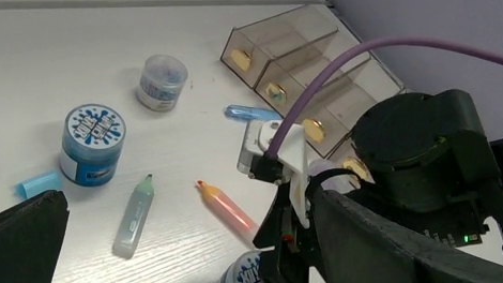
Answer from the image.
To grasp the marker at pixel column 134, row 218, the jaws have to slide left.
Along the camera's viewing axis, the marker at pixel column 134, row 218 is 0.449 metres out.
